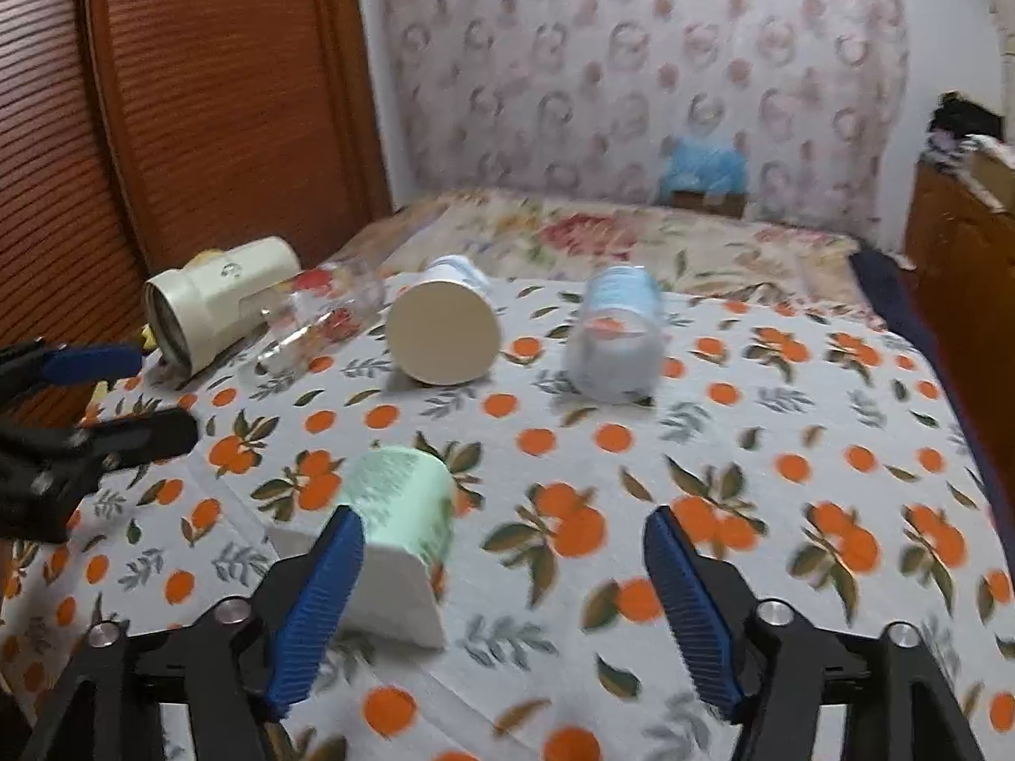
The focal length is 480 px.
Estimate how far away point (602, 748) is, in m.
0.13
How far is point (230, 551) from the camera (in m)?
0.21
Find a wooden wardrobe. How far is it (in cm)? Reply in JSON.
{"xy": [172, 127], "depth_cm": 70.6}
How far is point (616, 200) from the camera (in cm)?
202.3
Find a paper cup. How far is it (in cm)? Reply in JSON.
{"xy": [442, 329], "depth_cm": 28.7}
